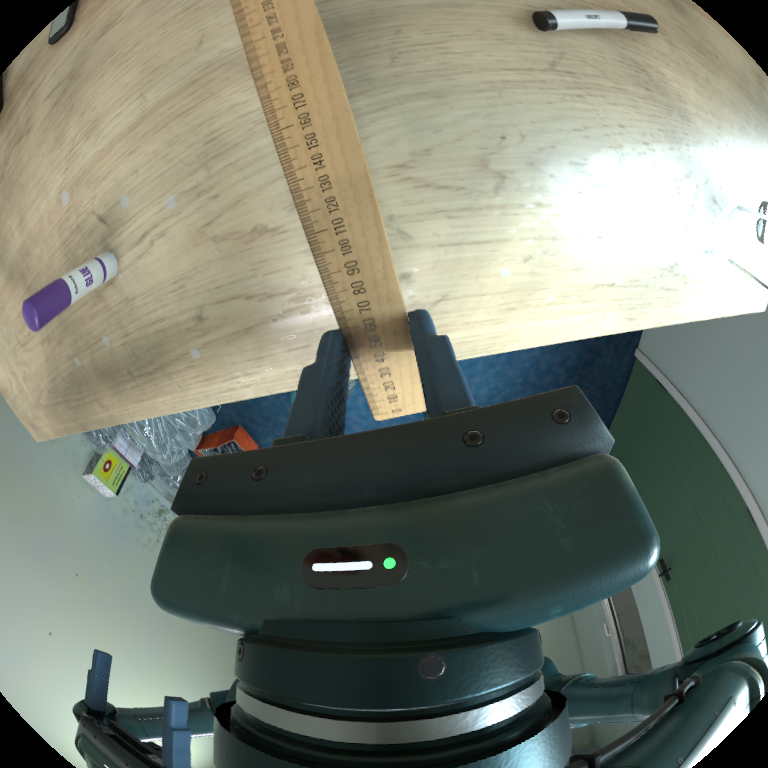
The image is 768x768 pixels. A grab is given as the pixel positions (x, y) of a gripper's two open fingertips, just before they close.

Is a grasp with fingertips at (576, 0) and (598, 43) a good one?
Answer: Yes

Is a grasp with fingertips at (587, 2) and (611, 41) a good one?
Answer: Yes

